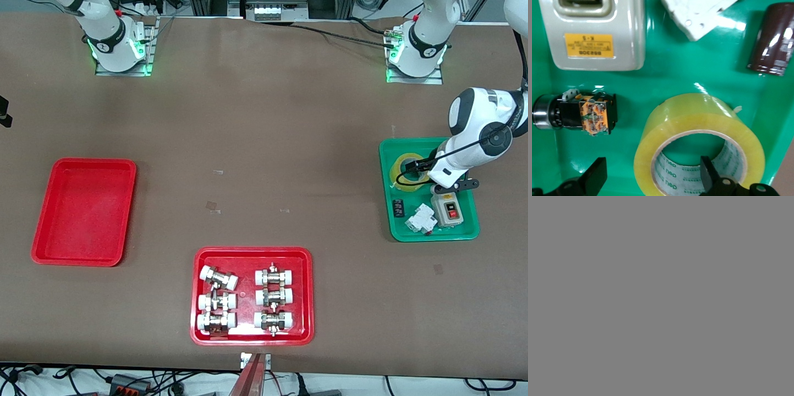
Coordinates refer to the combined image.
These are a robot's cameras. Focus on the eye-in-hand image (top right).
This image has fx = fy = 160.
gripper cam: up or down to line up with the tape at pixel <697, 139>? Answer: up
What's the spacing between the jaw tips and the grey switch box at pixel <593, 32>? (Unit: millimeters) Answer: about 128 mm
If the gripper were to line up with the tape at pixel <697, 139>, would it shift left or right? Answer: right
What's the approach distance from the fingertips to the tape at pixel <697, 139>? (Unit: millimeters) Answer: about 17 mm
